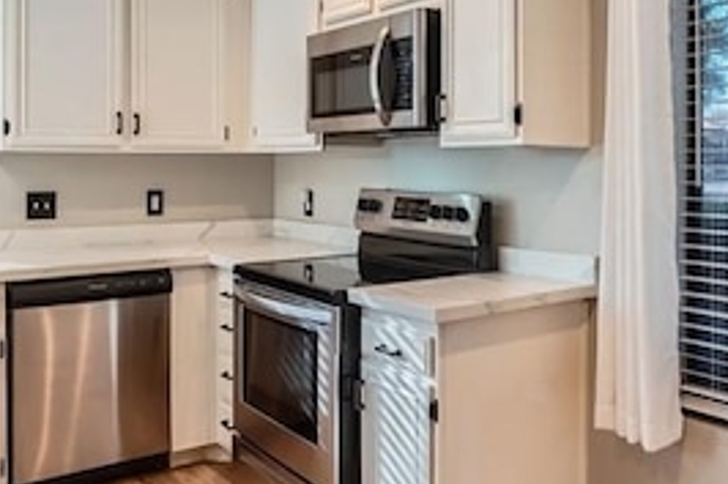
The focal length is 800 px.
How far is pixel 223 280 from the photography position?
11.3 feet

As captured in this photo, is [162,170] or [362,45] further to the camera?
[162,170]

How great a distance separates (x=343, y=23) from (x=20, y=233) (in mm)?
1739

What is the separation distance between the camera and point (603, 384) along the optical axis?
2349 millimetres

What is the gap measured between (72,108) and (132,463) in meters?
1.50

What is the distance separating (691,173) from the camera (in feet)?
7.42

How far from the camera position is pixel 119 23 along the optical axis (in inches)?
137

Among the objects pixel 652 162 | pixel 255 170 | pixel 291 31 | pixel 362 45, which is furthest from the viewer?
pixel 255 170

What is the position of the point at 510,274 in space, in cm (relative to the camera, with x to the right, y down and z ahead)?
(51, 11, 275)

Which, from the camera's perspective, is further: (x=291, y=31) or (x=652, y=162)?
(x=291, y=31)

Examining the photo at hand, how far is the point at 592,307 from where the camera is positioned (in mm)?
2537

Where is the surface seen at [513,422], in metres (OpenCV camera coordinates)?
(0.45, 0.53, 2.42)

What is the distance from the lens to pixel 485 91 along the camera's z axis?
244 centimetres

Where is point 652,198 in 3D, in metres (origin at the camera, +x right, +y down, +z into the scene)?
(0.81, -0.13, 2.18)

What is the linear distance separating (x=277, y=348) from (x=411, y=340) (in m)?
0.73

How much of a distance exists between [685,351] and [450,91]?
1079mm

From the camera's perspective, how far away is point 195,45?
12.1ft

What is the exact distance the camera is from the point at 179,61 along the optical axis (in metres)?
3.66

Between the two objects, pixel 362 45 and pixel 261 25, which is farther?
pixel 261 25

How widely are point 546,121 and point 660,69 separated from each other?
37cm

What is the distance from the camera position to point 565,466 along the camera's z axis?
256cm

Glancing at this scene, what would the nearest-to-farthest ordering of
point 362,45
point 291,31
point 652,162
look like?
1. point 652,162
2. point 362,45
3. point 291,31

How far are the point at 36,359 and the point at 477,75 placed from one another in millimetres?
1978
